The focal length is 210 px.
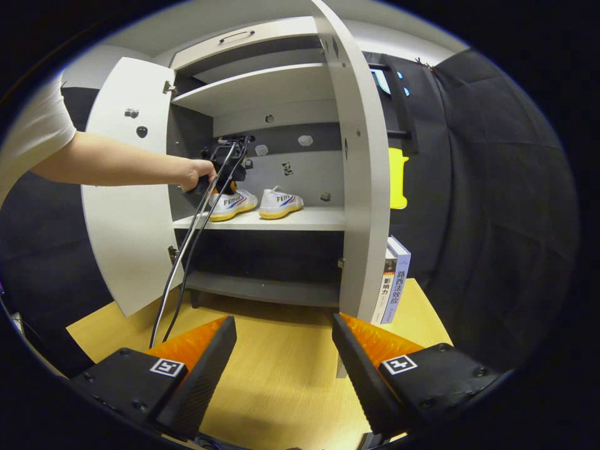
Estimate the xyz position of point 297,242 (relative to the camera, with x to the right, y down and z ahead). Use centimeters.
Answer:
(-0.7, 7.0, 71.1)

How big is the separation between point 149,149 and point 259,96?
398 mm

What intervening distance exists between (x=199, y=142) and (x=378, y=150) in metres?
0.69

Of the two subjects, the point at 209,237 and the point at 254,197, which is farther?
the point at 209,237

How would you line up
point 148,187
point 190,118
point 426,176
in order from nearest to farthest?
point 148,187 < point 190,118 < point 426,176

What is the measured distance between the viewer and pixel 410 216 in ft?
2.75

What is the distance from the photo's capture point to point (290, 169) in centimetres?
65.7

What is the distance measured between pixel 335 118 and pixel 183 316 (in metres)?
0.90

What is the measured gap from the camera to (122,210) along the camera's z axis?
1.014 ft

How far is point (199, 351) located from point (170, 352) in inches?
0.70

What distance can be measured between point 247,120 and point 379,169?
69.8 centimetres

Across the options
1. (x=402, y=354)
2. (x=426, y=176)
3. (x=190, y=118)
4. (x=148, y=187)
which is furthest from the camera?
(x=426, y=176)

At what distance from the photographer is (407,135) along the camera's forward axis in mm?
741

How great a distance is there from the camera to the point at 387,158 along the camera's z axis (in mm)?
114

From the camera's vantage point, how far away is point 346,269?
33.7 centimetres

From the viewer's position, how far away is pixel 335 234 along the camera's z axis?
0.68 m

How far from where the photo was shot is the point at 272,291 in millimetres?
479

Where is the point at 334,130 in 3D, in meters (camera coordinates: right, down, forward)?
(0.120, -0.359, 0.592)

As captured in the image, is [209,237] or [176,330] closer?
[176,330]

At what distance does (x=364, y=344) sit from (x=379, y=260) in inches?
2.64

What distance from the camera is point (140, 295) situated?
33.8 centimetres

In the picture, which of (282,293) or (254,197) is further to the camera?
(254,197)

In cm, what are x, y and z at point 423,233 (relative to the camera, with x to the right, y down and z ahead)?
(61.4, 4.2, 84.9)
